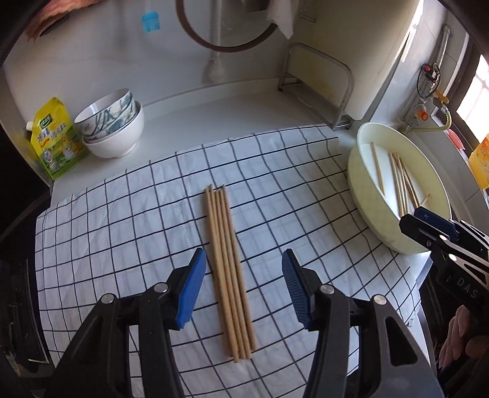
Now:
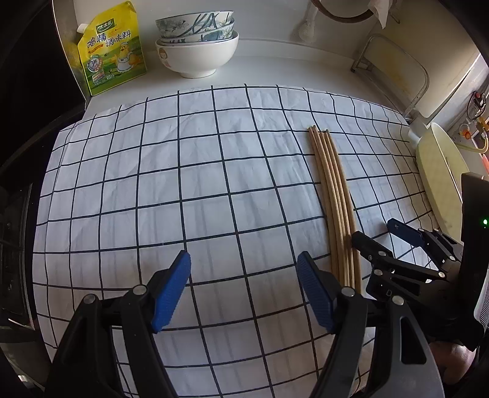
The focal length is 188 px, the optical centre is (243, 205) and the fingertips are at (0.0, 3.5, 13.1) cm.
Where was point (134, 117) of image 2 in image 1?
[81, 207]
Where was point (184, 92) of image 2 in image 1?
[108, 181]
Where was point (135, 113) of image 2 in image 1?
[81, 204]
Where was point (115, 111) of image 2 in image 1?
[69, 200]
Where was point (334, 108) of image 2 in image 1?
[235, 155]
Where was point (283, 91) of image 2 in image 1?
[181, 157]
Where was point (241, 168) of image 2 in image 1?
[147, 244]
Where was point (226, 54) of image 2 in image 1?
[136, 131]
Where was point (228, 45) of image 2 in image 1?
[133, 125]
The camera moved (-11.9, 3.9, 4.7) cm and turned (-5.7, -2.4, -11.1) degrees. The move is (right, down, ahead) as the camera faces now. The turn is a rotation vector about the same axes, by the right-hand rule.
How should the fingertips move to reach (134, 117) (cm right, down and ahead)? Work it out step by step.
Same point in image 1: (81, 207)
Lens distortion: too large to triangulate
Depth by eye ≈ 18.7 cm
Right of the camera ≈ -13.6 cm
Down from the camera ≈ -10.9 cm
Offset = (right, down, depth) - fingertips = (-13.6, -10.9, 18.7) - (0.0, 3.5, 13.1) = (-13.6, -14.4, 5.6) cm
Between the fingers? no
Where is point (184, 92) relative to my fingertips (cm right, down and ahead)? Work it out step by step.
Same point in image 1: (108, 181)
Lens distortion: too large to triangulate
Depth by eye ≈ 19.9 cm
Right of the camera ≈ -7.5 cm
Down from the camera ≈ -14.3 cm
Offset = (right, down, depth) - fingertips = (-7.5, -14.3, 19.9) - (0.0, 3.5, 13.1) = (-7.5, -17.8, 6.8) cm
Between the fingers? no
